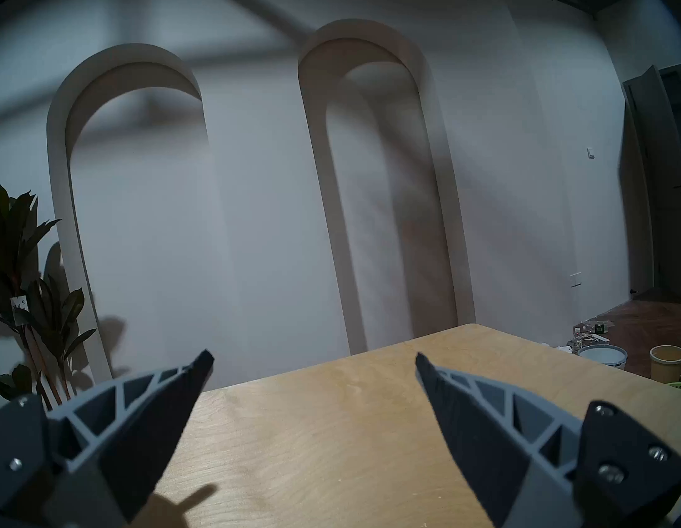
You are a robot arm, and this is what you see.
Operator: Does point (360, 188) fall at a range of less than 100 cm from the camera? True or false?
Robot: false
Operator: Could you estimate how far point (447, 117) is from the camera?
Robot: 177.3 cm
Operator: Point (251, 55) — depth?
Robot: 146.3 cm
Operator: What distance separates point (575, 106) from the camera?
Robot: 242.3 cm
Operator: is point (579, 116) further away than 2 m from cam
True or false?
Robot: true
